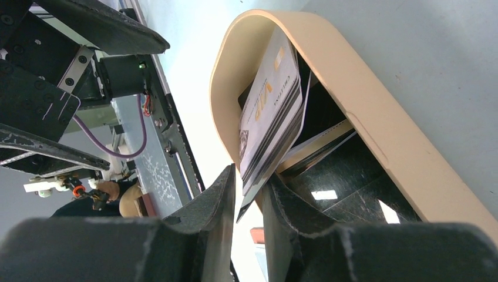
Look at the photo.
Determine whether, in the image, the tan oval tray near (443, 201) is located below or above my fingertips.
below
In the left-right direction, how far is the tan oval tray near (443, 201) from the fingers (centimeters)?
right by 7.3 cm
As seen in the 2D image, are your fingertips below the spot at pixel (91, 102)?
yes
